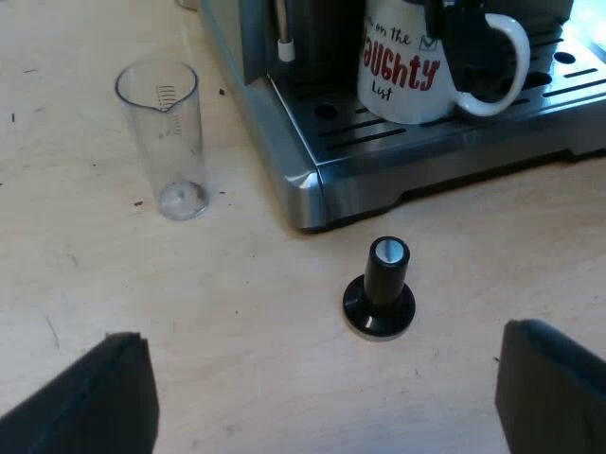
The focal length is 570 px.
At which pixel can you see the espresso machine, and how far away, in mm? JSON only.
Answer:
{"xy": [312, 180], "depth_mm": 402}

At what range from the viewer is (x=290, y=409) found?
35.5 cm

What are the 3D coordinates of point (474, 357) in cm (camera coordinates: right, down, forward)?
(10.8, 7.7, 38.0)

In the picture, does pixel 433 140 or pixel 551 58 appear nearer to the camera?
pixel 433 140

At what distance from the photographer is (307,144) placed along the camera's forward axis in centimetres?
41.9

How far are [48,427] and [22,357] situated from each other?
0.332 meters

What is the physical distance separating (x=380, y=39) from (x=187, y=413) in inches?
10.88

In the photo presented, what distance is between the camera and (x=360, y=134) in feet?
1.400

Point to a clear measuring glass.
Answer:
[166, 141]

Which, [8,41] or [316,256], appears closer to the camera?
[316,256]

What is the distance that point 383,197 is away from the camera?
430 mm

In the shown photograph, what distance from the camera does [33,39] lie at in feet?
1.951

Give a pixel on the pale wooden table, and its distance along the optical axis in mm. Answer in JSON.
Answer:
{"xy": [237, 322], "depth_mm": 392}

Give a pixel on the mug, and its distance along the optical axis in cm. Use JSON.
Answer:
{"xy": [406, 72], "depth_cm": 40.0}

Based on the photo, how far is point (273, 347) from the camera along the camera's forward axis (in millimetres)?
381

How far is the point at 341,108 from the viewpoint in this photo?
0.446 m

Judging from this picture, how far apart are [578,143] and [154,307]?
0.358m

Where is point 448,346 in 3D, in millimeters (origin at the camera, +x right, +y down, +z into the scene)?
(92, 70, 384)

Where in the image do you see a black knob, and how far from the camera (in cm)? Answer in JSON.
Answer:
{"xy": [381, 288], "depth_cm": 36.0}

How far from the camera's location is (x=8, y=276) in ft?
1.349

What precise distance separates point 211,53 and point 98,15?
144mm

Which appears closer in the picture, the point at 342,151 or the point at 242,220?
the point at 342,151
